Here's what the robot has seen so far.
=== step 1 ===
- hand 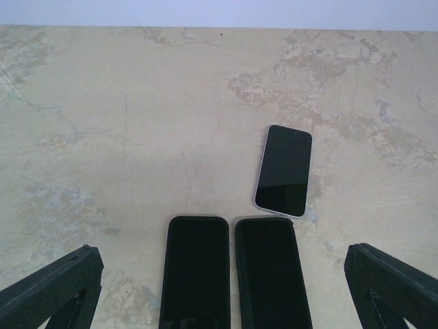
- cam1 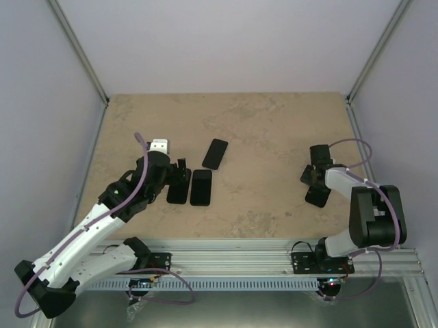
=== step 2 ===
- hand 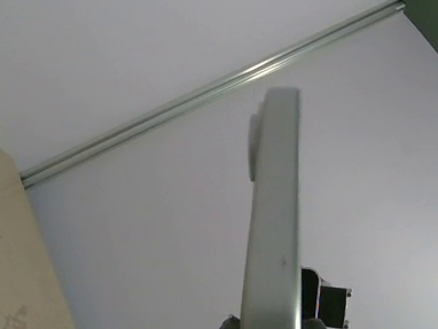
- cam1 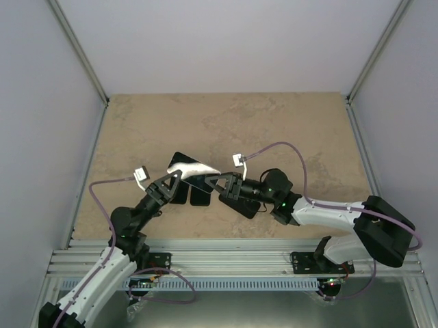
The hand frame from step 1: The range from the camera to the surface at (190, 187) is 372 millimeters.
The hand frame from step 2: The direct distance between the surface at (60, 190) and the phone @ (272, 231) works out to 948 millimeters.
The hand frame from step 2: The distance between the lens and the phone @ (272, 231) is 76 millimeters.
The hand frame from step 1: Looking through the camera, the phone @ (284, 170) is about 390 millimeters away.
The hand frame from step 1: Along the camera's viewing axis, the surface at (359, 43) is 580 millimeters out.
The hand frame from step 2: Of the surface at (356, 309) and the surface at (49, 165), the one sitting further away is the surface at (49, 165).
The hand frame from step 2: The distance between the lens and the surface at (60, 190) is 961 millimeters.
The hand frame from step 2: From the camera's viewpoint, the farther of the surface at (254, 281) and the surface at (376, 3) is the surface at (376, 3).
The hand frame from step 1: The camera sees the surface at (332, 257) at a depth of 337 millimeters.
